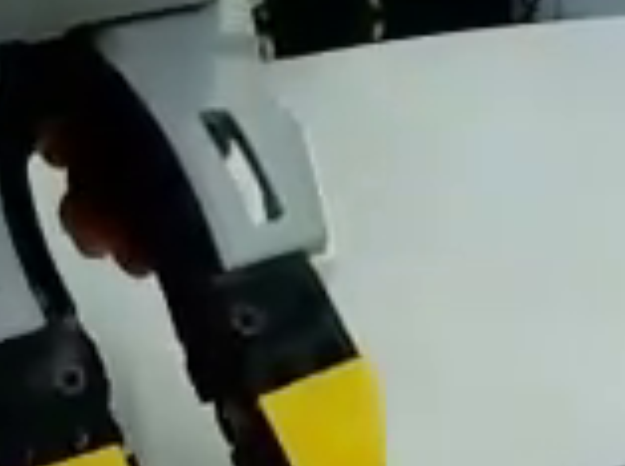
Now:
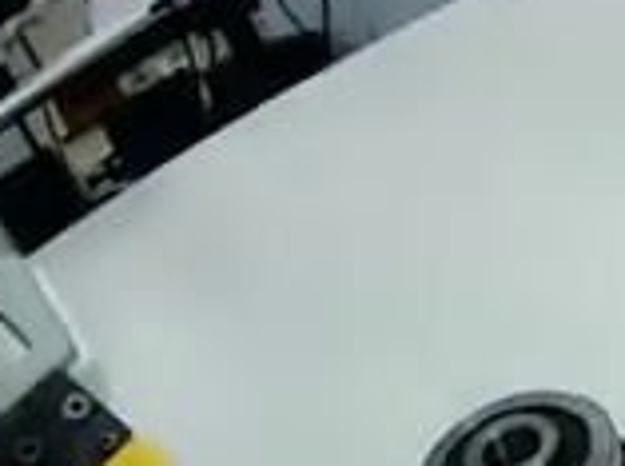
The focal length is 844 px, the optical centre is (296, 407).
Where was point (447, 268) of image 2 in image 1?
[619, 287]
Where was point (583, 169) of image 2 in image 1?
out of view
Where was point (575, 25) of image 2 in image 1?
out of view
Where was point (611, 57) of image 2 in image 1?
out of view
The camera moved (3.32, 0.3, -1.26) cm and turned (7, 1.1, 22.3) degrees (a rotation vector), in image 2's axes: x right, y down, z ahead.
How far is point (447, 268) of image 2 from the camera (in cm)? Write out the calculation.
Same point in image 1: (619, 287)
Lens distortion: too large to triangulate
Depth ≈ 28.1 cm
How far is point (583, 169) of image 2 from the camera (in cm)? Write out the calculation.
Same point in image 1: out of view, so can't triangulate
Depth ≈ 29.8 cm
